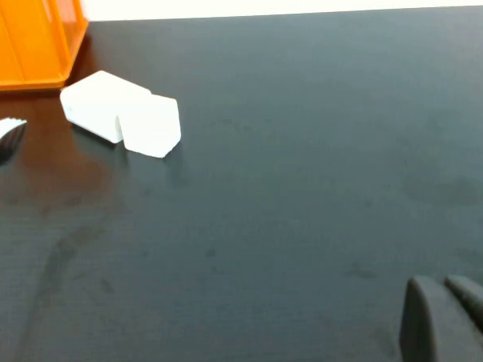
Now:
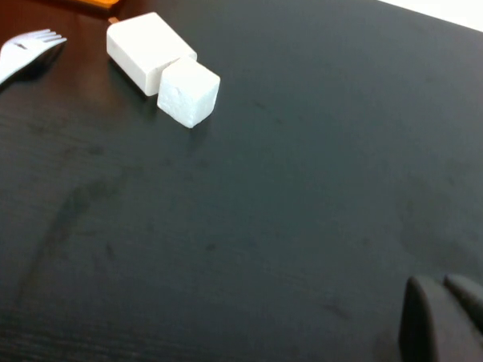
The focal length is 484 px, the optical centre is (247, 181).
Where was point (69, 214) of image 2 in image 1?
[57, 264]
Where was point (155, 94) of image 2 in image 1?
[122, 139]
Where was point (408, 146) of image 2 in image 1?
[382, 113]
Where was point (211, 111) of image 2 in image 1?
[180, 138]
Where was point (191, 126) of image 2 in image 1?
[162, 155]
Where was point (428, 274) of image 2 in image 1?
[444, 215]
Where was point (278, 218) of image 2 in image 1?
[272, 208]
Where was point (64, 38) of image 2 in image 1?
[24, 121]
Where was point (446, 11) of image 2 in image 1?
[380, 2]
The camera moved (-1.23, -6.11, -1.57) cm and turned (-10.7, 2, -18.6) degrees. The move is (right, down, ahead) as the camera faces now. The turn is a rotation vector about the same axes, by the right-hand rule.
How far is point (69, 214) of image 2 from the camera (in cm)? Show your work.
Same point in image 1: (57, 264)
Lens distortion: small
Corrected for the turn = (57, 264) rotated by (10.7, -2, 18.6) degrees = (36, 107)
Shift in y = 107 - 214 = -107 px
Pixels from centre = 107 - 181 = -74 px
Depth = (focal length * move down - pixels from centre * move ahead) / shift = (484 * (-6.11) - (-74) * (-1.57)) / (-107) = (-2957.24 - 116.18) / (-107) = -3073.42 / (-107) = 28.7 cm
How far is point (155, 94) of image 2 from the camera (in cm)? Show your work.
Same point in image 1: (122, 139)
Lens distortion: small
Corrected for the turn = (122, 139) rotated by (10.7, -2, 18.6) degrees = (134, 3)
Shift in y = 3 - 94 = -91 px
Pixels from centre = 3 - 181 = -178 px
Depth = (focal length * move down - pixels from centre * move ahead) / shift = (484 * (-6.11) - (-178) * (-1.57)) / (-91) = (-2957.24 - 279.46) / (-91) = -3236.7 / (-91) = 35.6 cm
